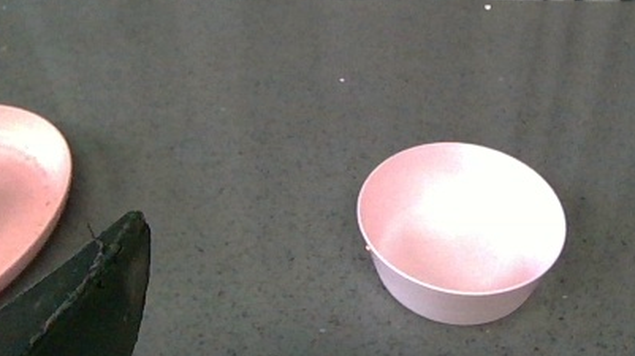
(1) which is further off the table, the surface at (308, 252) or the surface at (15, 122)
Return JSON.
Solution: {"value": "surface at (15, 122)"}
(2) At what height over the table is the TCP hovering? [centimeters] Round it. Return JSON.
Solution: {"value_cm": 24}
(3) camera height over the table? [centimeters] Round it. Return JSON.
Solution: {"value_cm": 31}
